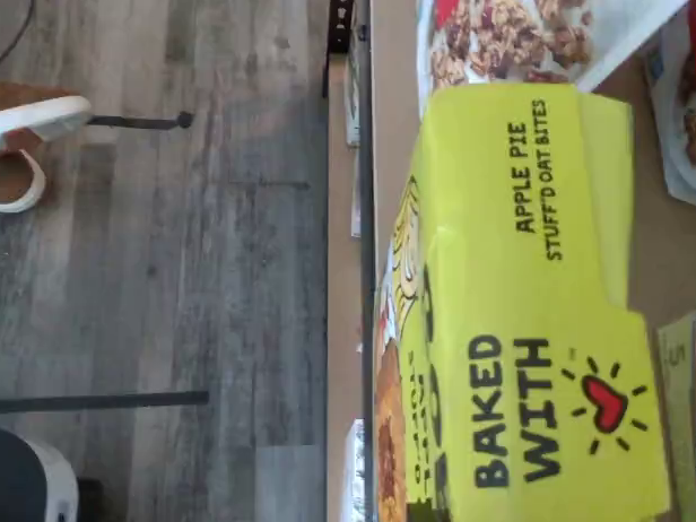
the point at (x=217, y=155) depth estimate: 1.15 meters
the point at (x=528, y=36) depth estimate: 0.26 meters
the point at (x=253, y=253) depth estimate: 1.09 meters
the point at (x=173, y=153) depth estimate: 1.15 meters
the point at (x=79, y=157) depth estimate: 1.13 meters
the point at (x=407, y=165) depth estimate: 0.34 meters
